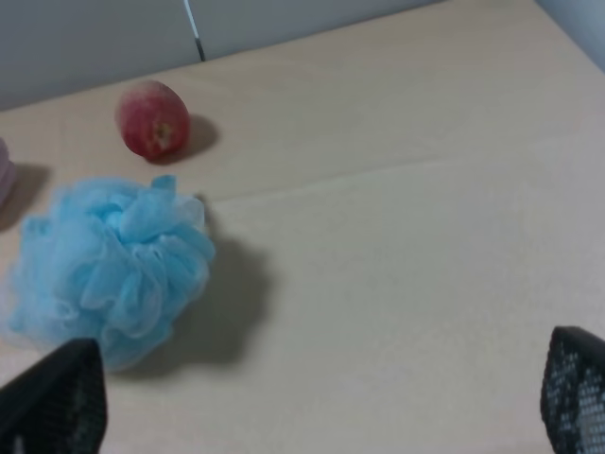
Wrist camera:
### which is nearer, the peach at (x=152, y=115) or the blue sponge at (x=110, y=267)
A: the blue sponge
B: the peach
A

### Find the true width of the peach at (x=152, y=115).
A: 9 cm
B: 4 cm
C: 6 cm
C

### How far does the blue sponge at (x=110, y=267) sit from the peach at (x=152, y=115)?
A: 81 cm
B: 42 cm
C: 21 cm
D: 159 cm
C

